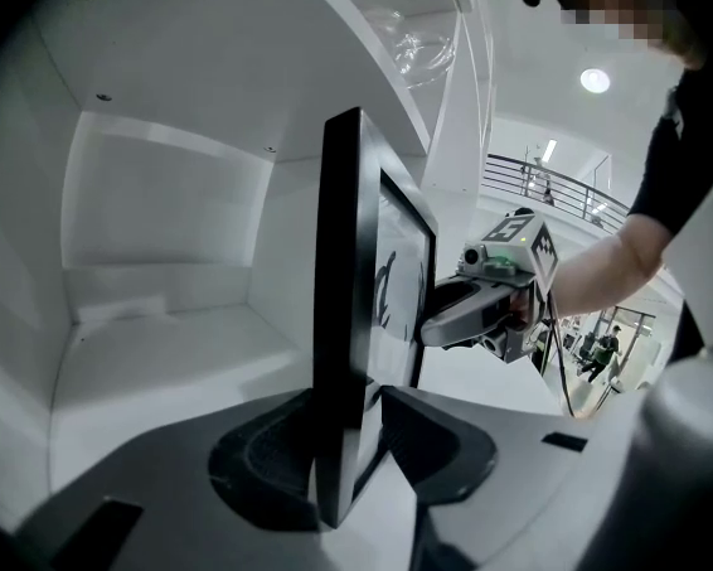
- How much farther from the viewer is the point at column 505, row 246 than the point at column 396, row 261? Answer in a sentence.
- It's 1.9 inches deeper.
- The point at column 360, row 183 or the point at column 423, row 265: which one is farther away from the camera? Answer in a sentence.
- The more distant is the point at column 423, row 265.
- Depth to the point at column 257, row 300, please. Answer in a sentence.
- It's roughly 10.6 inches from the lens.
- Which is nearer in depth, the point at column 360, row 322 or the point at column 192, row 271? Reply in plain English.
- The point at column 360, row 322, by the look of it.
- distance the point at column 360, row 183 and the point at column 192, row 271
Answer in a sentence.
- It comes to 10.4 inches.
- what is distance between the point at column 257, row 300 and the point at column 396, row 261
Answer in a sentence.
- It's about 9.3 inches.
